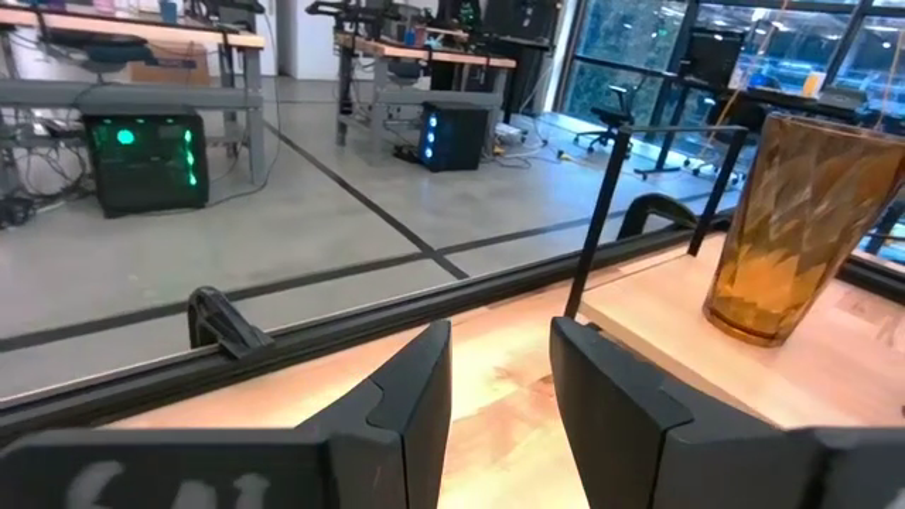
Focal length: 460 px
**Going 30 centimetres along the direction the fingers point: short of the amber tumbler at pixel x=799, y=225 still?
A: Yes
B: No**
B: No

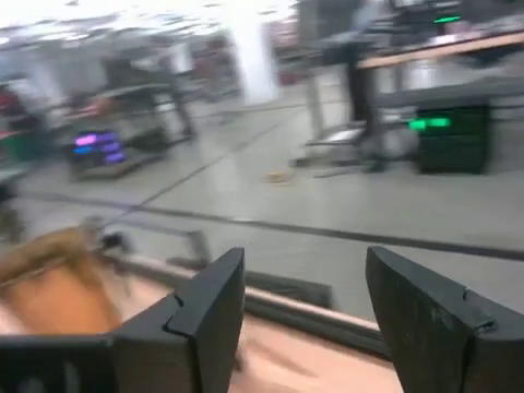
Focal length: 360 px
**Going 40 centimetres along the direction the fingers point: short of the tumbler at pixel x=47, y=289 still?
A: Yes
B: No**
B: No

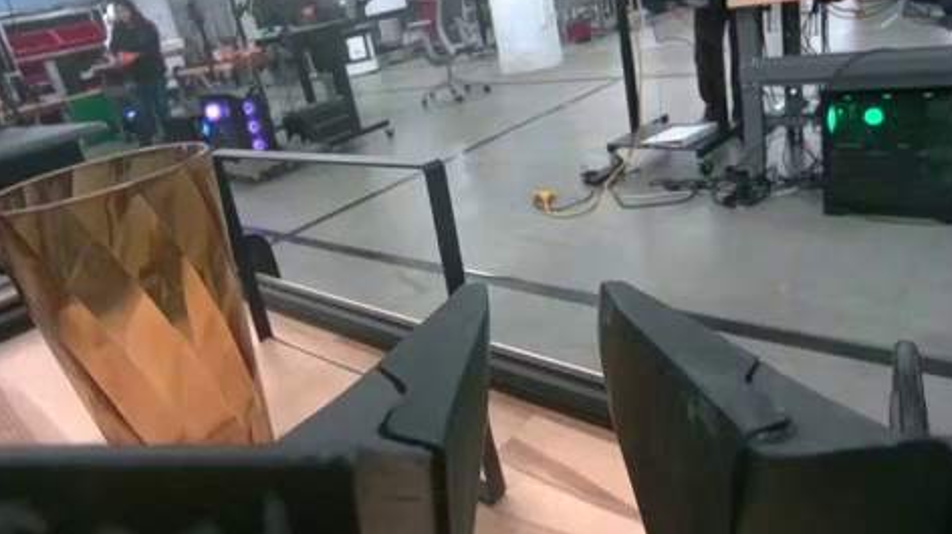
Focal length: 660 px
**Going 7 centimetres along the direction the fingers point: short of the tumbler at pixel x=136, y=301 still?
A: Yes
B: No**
A: Yes

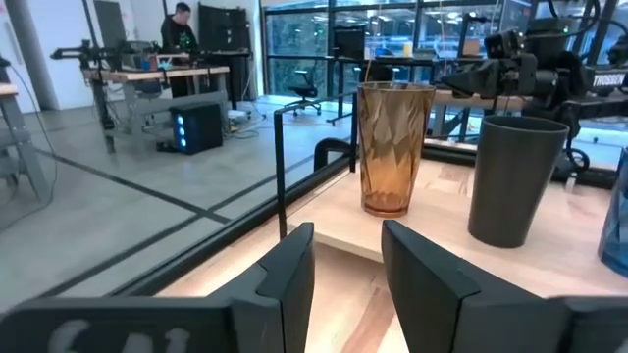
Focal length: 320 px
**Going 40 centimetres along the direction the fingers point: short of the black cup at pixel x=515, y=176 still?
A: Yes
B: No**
B: No

